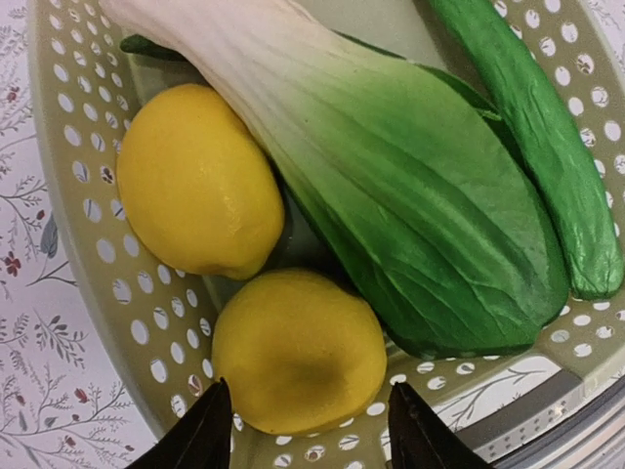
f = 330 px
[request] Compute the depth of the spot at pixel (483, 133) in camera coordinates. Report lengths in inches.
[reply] roughly 3.7 in
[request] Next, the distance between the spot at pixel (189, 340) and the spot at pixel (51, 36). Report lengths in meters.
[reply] roughly 0.140 m
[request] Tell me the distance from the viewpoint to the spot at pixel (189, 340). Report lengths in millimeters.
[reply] roughly 129 mm
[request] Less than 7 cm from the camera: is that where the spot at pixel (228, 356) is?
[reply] no
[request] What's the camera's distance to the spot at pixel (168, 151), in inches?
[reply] roughly 4.3 in
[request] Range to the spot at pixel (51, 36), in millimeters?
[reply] roughly 89 mm
